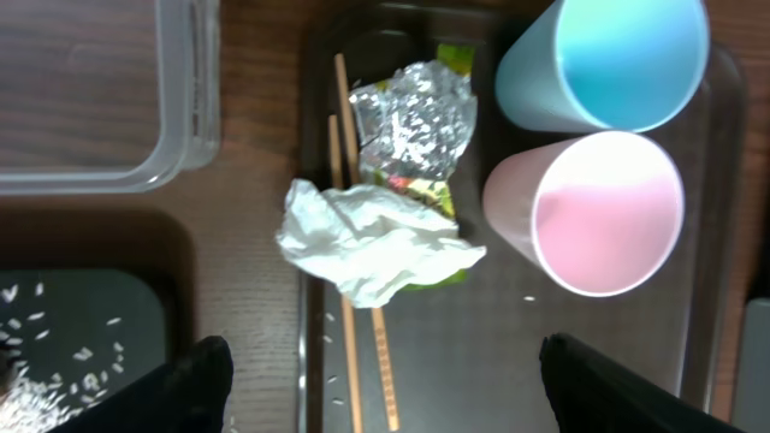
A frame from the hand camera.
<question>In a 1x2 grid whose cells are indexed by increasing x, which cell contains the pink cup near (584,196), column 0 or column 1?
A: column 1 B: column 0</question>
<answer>A: column 1</answer>
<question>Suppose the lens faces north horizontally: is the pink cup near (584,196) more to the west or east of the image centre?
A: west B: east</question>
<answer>B: east</answer>
